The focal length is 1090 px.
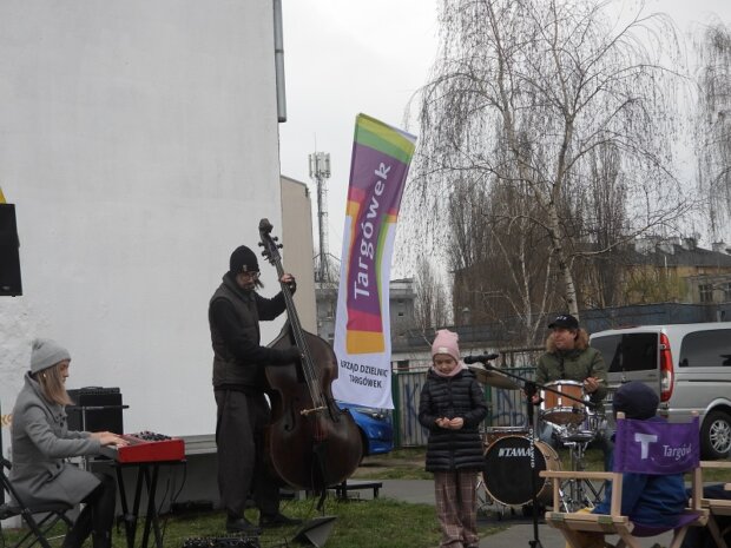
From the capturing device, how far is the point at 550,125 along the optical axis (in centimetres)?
2000

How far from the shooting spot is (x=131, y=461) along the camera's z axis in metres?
6.70

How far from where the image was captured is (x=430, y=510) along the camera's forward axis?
10305mm

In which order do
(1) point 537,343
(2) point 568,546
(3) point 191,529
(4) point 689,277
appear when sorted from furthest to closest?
(4) point 689,277 → (1) point 537,343 → (3) point 191,529 → (2) point 568,546

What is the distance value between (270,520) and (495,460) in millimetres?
2274

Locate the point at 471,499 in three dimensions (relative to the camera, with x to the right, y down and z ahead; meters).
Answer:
(0.75, 1.60, 7.75)

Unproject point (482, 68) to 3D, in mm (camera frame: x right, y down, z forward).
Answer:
(2203, -3852, 20469)

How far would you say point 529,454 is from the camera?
31.5 feet

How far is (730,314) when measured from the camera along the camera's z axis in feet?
98.4

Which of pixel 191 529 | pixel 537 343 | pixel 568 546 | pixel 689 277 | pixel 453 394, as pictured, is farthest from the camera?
pixel 689 277

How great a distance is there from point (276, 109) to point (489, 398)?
935 centimetres

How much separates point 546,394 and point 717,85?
20.0 meters

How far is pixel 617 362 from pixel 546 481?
627 centimetres

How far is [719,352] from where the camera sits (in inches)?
610

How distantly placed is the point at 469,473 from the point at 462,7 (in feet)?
48.9

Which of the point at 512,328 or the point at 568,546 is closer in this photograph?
the point at 568,546

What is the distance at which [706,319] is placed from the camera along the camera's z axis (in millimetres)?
31406

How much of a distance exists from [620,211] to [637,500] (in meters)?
16.0

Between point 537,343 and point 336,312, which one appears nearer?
point 336,312

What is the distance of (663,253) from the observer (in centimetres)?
2369

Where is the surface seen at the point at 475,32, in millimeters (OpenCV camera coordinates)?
(2102, -4608, 20781)

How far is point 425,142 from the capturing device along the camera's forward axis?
2122 centimetres
